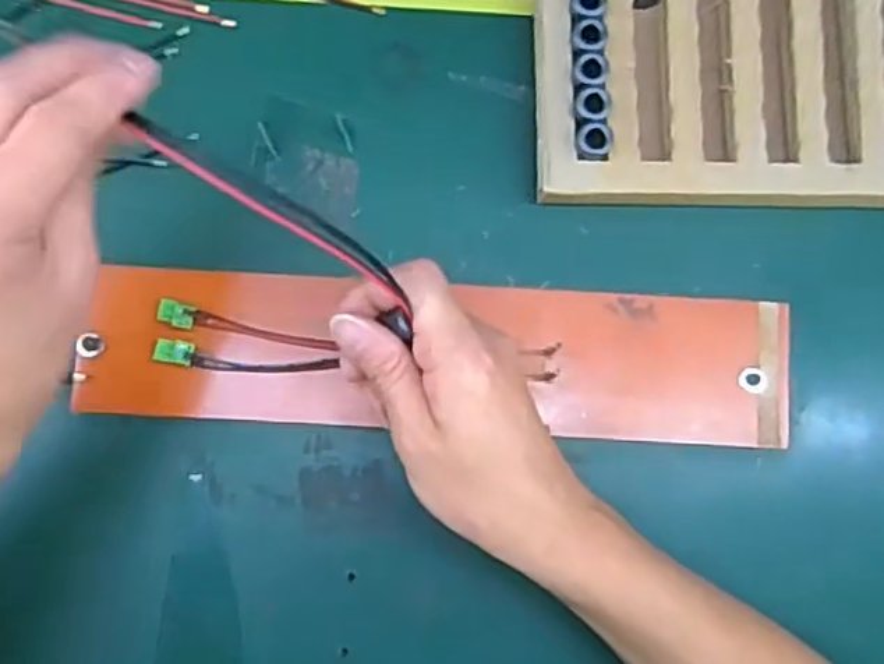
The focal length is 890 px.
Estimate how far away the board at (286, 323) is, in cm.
43.5
